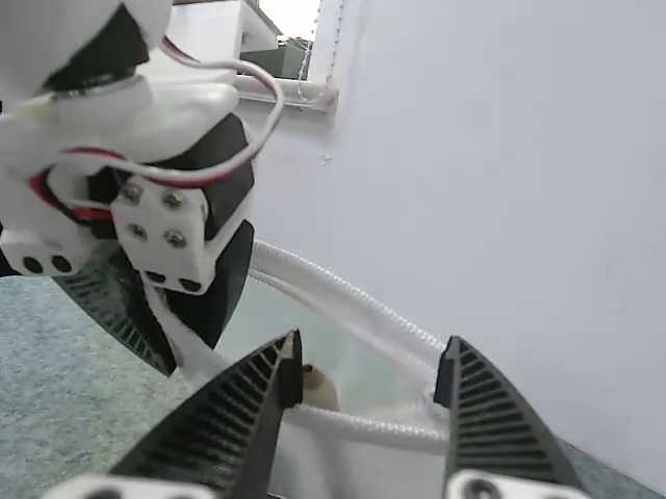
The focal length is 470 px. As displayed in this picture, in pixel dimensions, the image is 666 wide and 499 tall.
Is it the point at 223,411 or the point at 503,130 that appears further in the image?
the point at 503,130

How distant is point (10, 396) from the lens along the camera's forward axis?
33.3 centimetres

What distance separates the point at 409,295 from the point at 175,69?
0.398m

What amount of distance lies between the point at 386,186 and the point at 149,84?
400 mm

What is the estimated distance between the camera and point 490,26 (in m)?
0.421

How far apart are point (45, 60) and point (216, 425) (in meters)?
0.081

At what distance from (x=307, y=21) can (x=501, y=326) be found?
41.9 centimetres

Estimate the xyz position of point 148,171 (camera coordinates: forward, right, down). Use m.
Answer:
(0.103, -0.043, -0.017)

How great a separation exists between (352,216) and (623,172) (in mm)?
270

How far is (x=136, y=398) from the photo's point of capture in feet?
1.169

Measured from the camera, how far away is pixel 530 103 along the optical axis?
400mm

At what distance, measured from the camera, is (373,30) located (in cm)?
50.6

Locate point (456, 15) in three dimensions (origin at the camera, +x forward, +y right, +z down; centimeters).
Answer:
(44.2, 10.6, -22.1)

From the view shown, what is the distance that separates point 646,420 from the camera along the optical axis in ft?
1.164

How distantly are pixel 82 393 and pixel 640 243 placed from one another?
42.8 centimetres

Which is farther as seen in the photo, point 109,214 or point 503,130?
point 503,130

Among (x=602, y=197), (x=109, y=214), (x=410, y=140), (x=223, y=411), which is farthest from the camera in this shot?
(x=410, y=140)

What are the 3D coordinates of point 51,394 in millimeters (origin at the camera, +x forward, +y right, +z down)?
(342, -212, 105)

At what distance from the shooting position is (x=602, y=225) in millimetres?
366

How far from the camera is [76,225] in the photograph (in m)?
0.120

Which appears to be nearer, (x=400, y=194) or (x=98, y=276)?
(x=98, y=276)

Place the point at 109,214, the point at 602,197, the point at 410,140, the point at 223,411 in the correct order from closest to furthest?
the point at 223,411, the point at 109,214, the point at 602,197, the point at 410,140

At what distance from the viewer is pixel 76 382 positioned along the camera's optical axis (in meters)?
0.358
